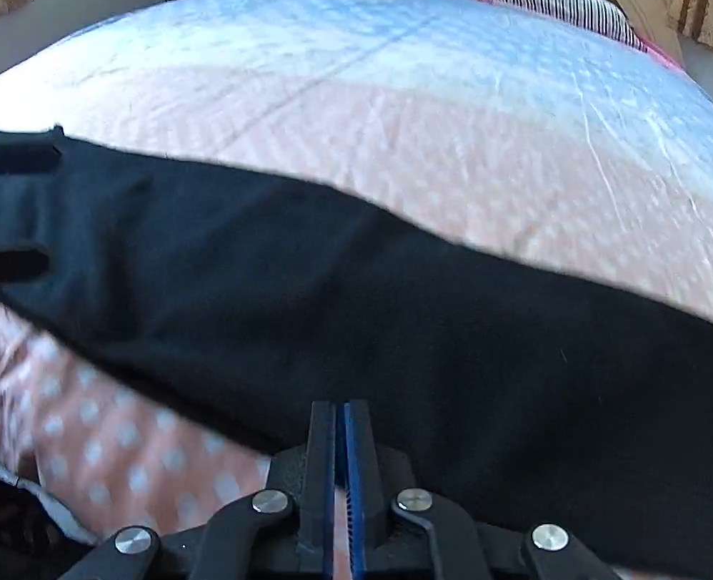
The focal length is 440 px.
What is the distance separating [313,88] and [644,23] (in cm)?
166.4

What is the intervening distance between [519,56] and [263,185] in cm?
59.3

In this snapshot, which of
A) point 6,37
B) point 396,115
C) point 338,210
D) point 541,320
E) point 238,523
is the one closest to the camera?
point 238,523

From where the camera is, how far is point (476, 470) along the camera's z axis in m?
0.142

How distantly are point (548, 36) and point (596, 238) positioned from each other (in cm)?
83.8

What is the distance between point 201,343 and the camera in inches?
7.06

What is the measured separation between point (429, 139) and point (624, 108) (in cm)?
39.9

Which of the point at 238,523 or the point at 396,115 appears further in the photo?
the point at 396,115

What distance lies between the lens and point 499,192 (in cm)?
27.9

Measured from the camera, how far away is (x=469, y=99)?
43.1 centimetres

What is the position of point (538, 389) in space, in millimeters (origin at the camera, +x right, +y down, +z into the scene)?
(72, 39, 160)

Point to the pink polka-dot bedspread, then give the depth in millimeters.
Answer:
[471, 134], 356 millimeters

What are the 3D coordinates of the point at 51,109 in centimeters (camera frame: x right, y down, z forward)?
(-37.1, -22.6, 41.4)

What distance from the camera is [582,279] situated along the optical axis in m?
0.207

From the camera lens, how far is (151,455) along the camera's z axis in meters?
0.156

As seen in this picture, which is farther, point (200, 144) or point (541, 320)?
point (200, 144)

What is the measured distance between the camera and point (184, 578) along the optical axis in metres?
0.059

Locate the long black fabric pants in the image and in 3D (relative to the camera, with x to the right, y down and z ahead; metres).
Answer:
(399,320), at (0.018, 0.013, 0.182)

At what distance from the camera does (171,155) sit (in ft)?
1.047
